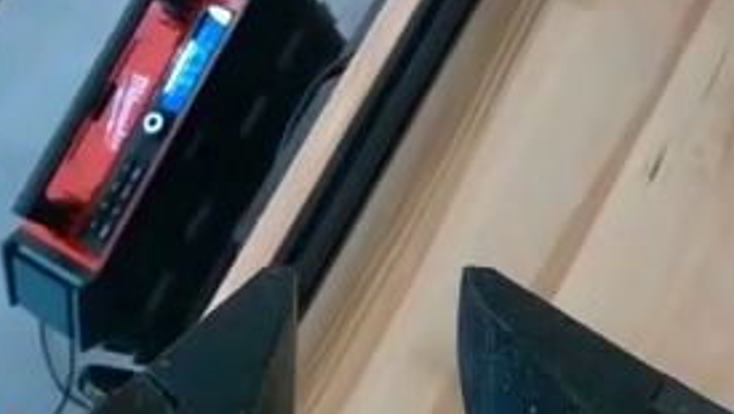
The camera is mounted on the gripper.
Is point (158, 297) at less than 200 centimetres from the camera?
Yep.
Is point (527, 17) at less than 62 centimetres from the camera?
Yep.
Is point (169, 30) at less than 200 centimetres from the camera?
Yep.
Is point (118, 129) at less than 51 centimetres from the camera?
Nope.
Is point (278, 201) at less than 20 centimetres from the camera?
Nope.
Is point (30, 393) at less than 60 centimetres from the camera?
Nope.
